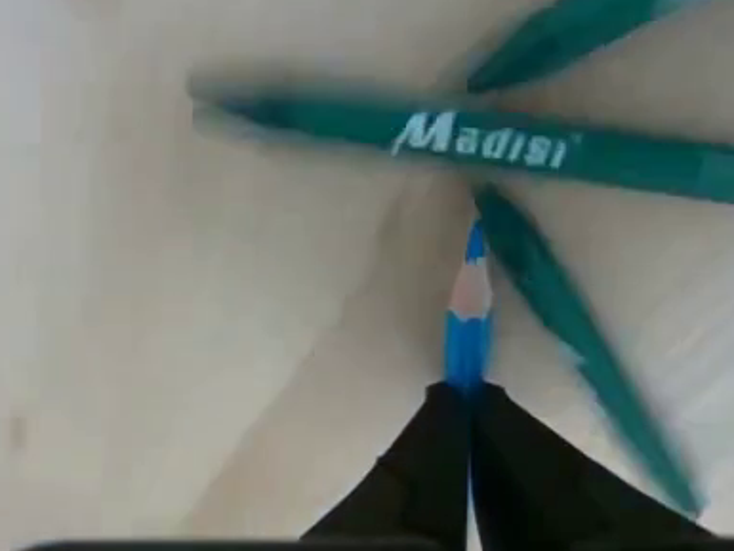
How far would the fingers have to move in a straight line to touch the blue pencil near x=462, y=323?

20 mm

